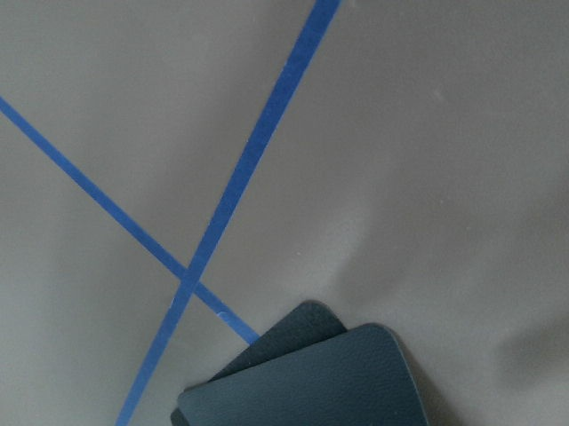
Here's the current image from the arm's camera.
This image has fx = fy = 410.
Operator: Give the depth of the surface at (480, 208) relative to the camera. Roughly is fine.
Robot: 16 cm
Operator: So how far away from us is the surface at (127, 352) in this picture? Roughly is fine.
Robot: 29 cm
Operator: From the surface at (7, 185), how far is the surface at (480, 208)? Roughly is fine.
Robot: 33 cm
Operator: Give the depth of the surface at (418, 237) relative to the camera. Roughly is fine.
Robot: 17 cm
